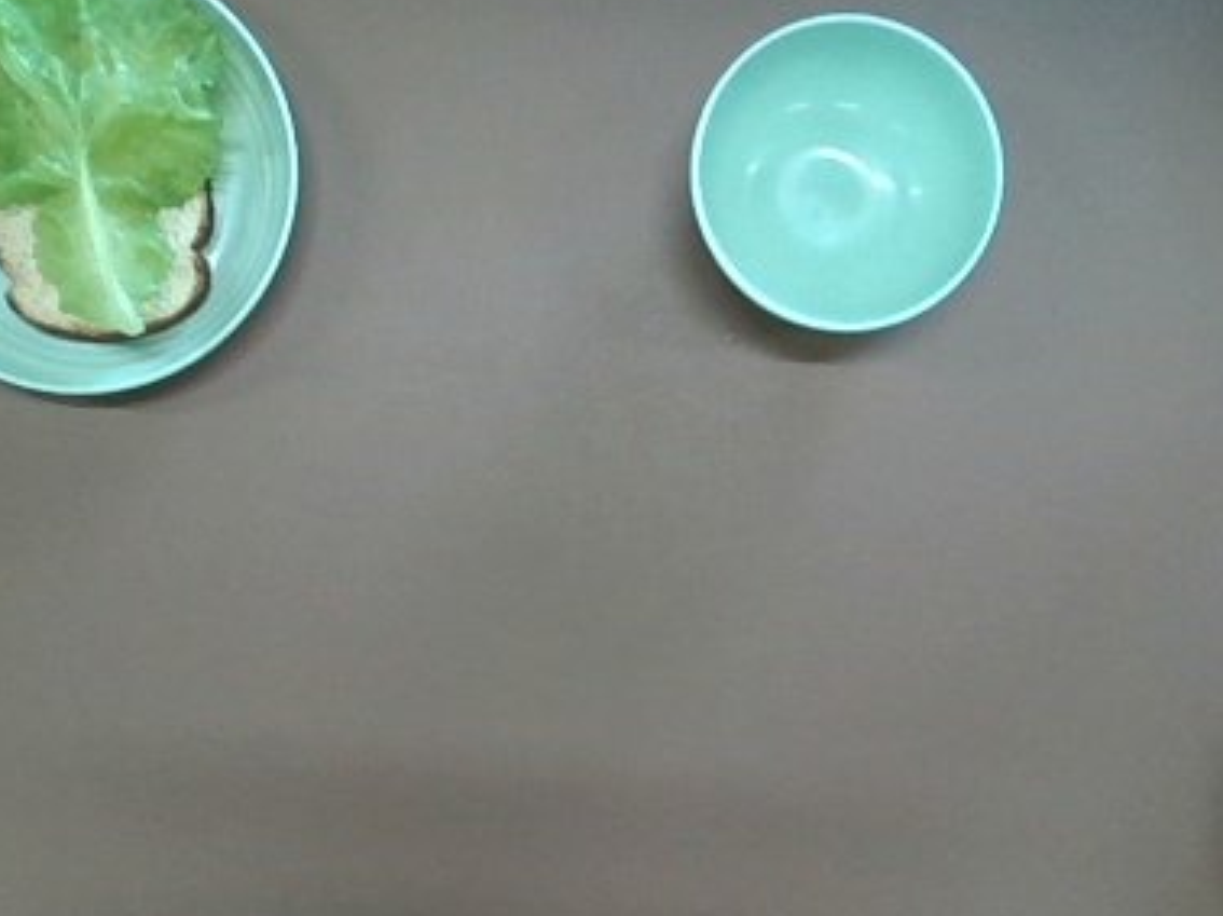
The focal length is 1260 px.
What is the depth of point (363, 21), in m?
0.579
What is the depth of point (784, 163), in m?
0.569
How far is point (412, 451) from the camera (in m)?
0.590
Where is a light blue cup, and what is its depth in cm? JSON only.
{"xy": [842, 156], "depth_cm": 56.9}
